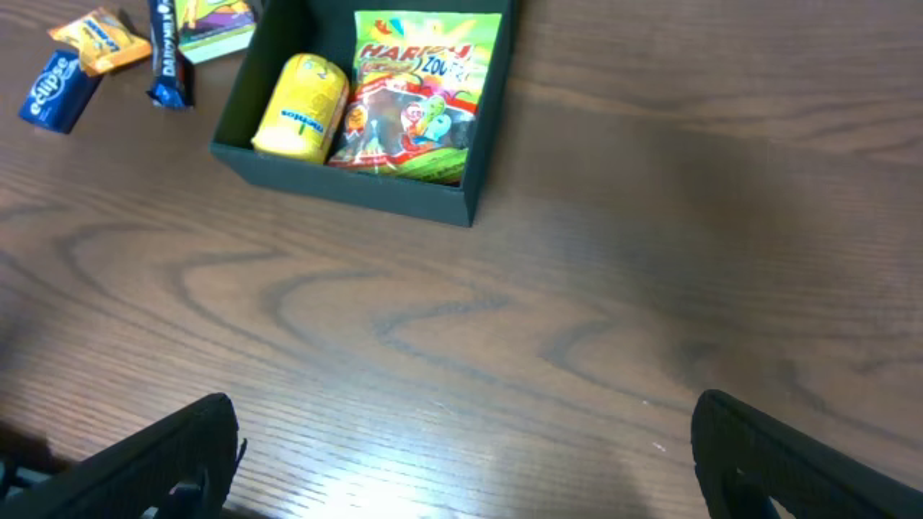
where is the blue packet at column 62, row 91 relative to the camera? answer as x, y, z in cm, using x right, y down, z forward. -37.1, -15.6, 43.6
